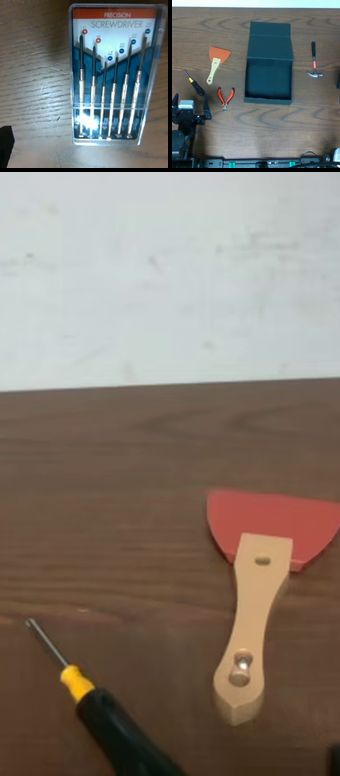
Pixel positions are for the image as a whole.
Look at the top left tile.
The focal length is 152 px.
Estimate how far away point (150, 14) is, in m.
0.12
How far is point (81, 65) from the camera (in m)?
0.13
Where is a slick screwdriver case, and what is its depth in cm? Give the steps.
Location: (113, 75)
Edge pixels: (70, 73), (155, 75)
Size in the image = √((155 − 70)² + (75 − 73)²) = 85 px
Actual size ≈ 7.8 cm
Distance = focal length × actual size / size in the image = 152 × 7.8 / 85 = 13.9 cm
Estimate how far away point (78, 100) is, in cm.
14.7
